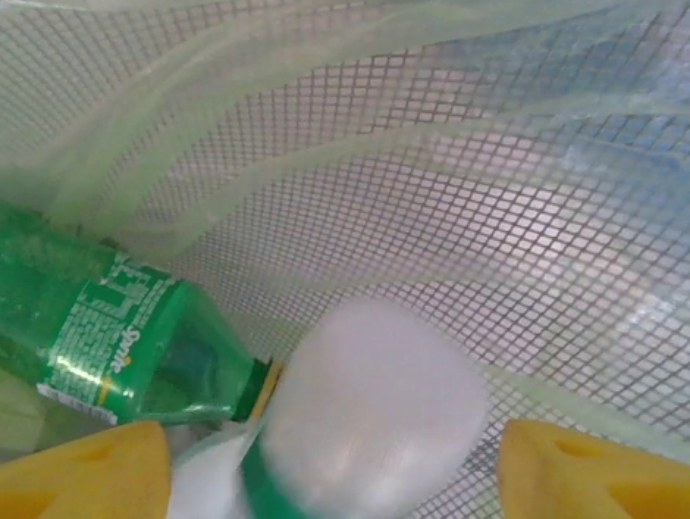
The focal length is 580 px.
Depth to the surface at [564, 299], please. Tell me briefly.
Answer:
The surface at [564, 299] appears at a camera distance of 5.6in.
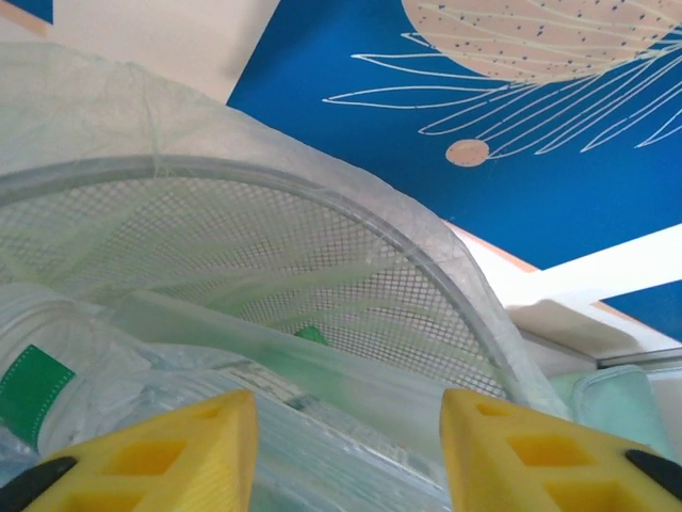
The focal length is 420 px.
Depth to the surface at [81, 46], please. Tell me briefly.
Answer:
The surface at [81, 46] appears at a camera distance of 11.8in.
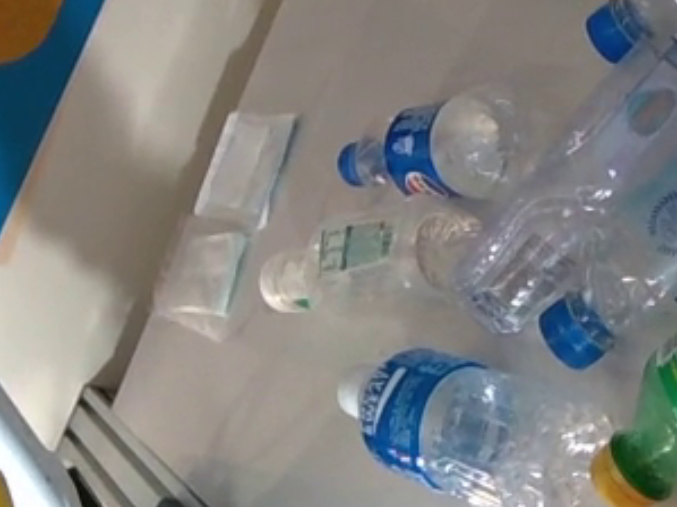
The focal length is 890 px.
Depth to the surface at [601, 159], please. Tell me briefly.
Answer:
The surface at [601, 159] appears at a camera distance of 15.9in.
